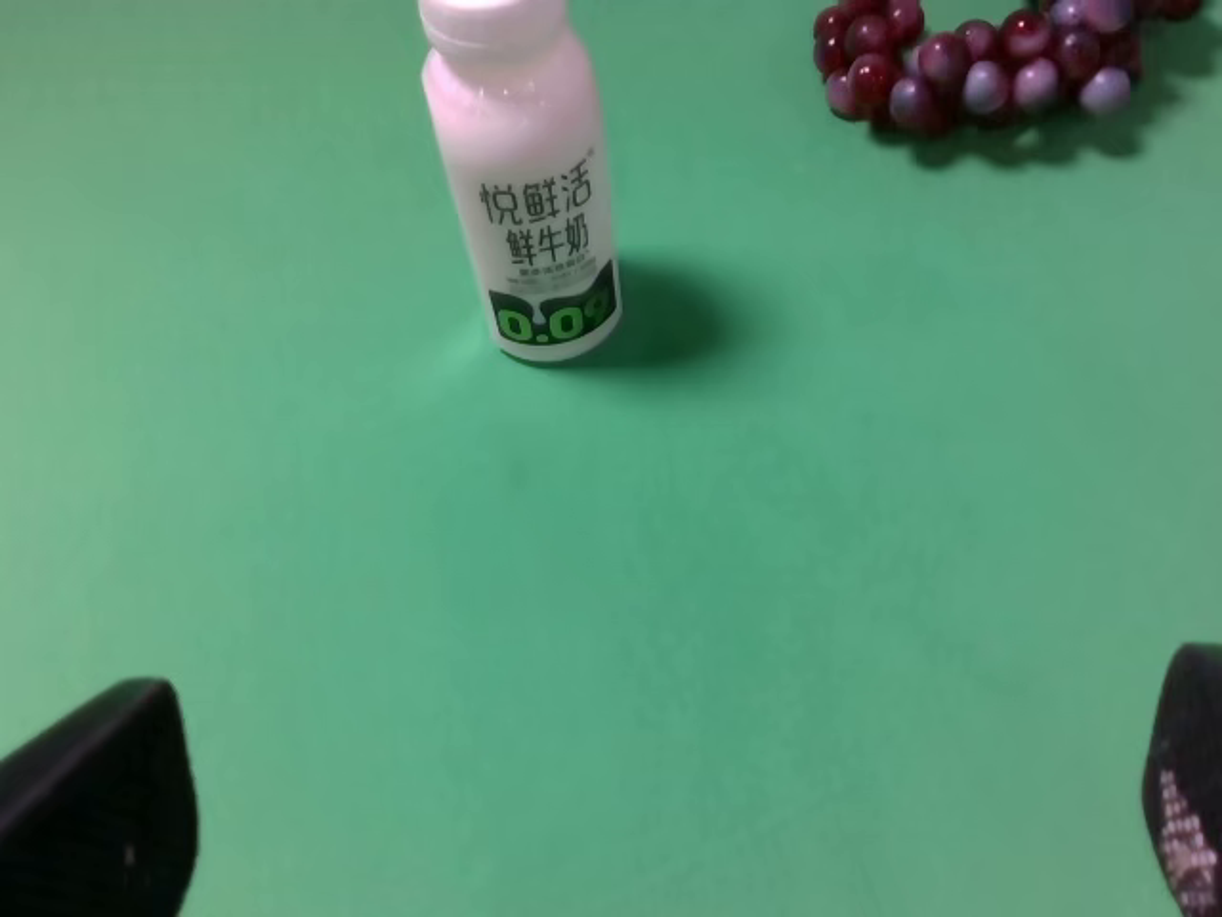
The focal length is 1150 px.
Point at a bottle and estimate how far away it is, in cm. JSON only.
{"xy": [520, 182], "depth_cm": 33.2}
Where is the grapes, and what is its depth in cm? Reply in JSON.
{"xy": [993, 58], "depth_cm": 41.6}
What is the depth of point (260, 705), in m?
0.111
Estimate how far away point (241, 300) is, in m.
0.428
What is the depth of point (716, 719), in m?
0.321
